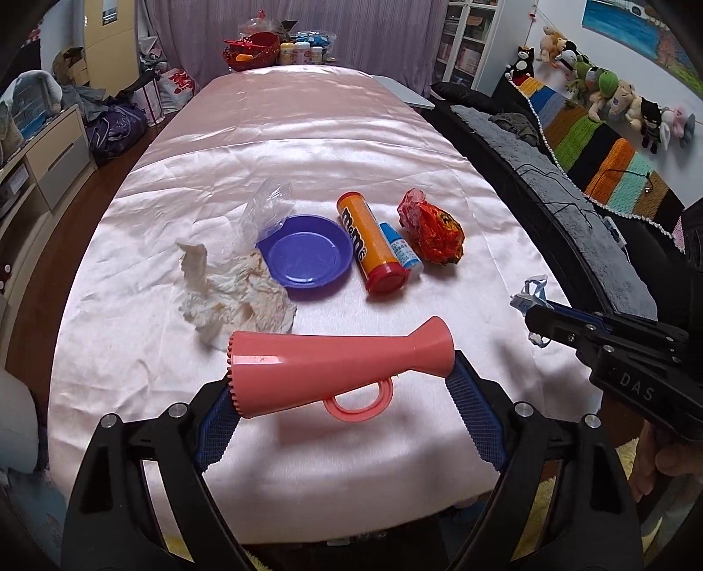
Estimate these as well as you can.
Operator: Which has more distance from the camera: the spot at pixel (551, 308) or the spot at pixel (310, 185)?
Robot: spot at pixel (310, 185)
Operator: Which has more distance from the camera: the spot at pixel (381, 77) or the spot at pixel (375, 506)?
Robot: spot at pixel (381, 77)
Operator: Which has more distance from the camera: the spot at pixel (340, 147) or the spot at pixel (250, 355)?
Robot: spot at pixel (340, 147)
